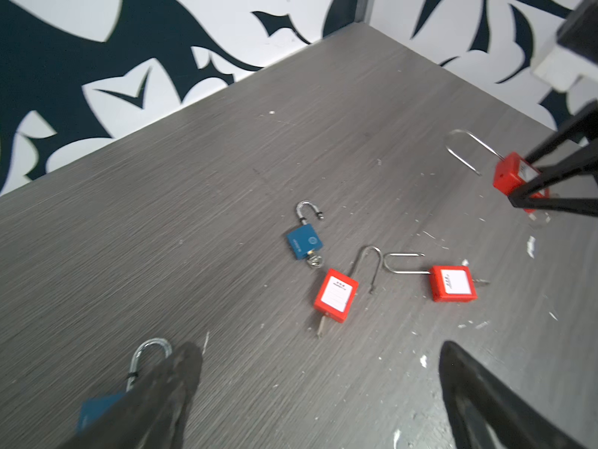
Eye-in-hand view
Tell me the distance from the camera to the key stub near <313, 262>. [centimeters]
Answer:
32.1 centimeters
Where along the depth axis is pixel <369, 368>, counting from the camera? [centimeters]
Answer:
27.5 centimeters
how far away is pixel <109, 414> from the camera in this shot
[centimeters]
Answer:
6.7 centimeters
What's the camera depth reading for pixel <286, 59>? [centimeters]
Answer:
54.4 centimeters
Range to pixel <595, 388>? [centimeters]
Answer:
26.4 centimeters
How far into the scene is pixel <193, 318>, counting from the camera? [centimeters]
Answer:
29.9 centimeters
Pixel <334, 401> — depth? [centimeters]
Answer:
26.2 centimeters
